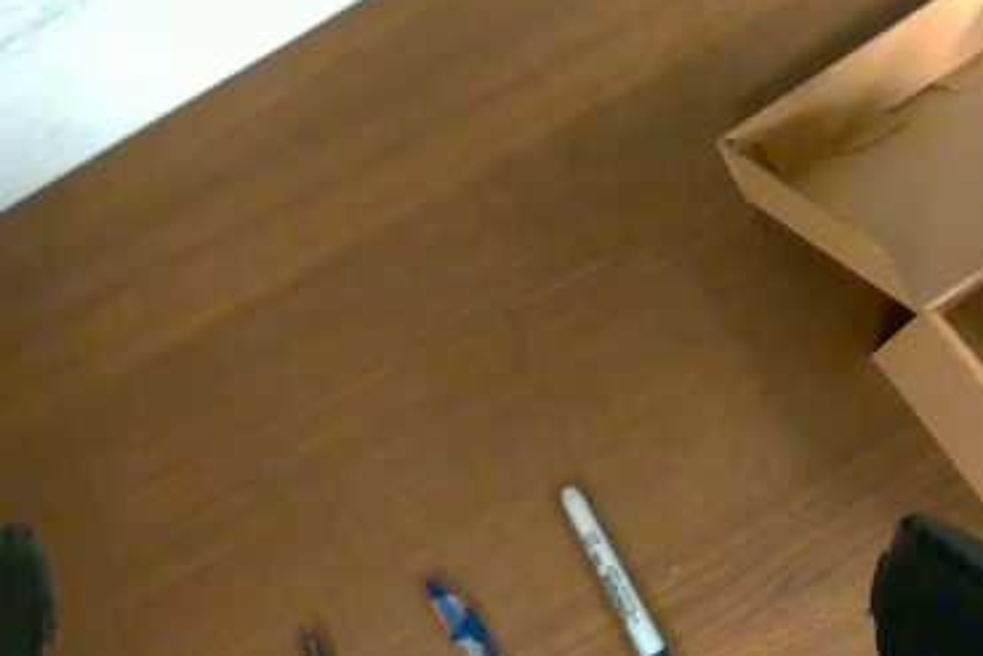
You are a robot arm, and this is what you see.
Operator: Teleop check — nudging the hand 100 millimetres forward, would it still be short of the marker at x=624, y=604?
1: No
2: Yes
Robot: 2
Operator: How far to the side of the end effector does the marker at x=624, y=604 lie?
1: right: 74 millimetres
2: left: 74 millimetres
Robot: 1
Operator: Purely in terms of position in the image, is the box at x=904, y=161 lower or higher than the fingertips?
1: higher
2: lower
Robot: 1
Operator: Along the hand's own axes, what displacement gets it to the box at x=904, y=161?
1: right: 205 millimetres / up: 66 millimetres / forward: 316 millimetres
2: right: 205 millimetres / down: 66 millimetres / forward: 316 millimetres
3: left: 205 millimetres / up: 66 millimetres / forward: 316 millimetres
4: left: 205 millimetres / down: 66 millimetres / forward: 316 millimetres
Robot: 2
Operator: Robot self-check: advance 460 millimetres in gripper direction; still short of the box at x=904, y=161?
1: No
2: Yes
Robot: 1
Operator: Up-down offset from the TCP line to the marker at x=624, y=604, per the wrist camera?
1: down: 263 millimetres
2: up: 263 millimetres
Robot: 1
